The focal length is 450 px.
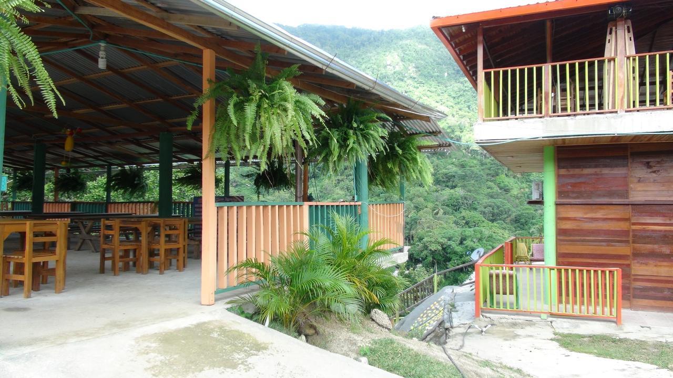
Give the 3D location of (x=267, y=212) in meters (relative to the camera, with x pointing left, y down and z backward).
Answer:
(0.82, 0.28, -5.40)

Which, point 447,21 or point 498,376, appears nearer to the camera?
point 498,376

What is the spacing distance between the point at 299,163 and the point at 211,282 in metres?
2.60

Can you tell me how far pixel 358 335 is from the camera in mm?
4613

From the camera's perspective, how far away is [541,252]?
1152cm

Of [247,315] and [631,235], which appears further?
[631,235]

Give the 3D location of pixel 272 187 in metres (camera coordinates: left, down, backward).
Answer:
(1.52, -0.03, -10.73)

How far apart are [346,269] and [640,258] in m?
4.99

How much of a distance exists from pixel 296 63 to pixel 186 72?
2576 mm

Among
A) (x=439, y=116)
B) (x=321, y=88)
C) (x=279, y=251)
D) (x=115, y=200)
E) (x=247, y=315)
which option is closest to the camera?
(x=247, y=315)

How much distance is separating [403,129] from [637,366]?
4.97 m

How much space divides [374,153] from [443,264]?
15.4 metres

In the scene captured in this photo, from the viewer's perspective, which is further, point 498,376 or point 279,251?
point 279,251

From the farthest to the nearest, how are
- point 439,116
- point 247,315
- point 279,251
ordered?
point 439,116
point 279,251
point 247,315

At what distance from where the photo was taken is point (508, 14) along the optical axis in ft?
21.0

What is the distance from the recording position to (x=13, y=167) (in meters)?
16.8

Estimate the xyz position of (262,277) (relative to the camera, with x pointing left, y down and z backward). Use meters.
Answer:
(0.79, 0.94, -4.76)

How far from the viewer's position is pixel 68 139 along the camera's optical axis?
8.82m

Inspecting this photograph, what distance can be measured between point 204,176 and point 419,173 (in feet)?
13.9

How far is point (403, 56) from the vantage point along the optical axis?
4600cm

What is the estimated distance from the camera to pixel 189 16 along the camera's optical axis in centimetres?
439

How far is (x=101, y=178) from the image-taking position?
26.7 metres

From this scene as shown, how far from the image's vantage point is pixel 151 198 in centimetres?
2620
